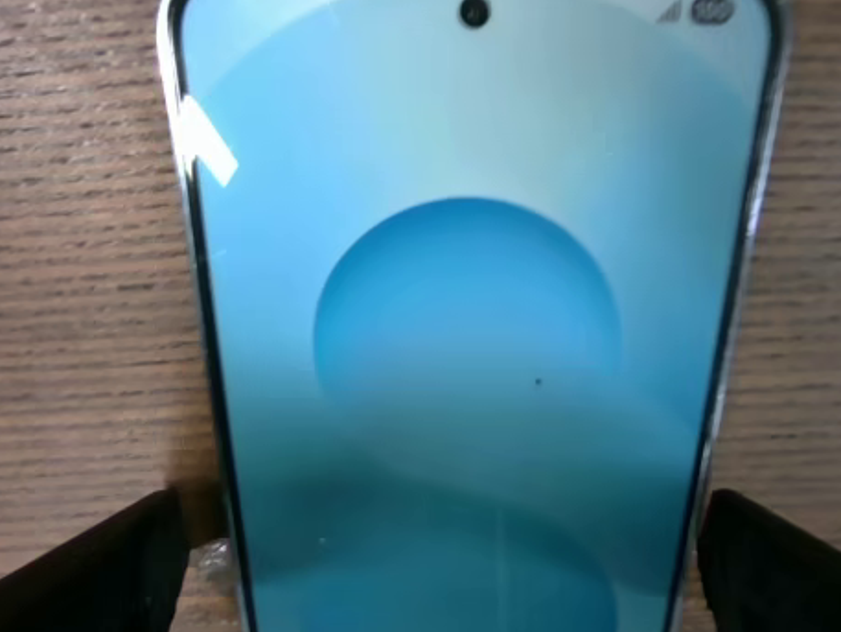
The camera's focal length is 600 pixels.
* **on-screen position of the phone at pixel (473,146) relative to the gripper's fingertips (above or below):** above
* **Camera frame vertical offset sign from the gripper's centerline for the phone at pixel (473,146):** up
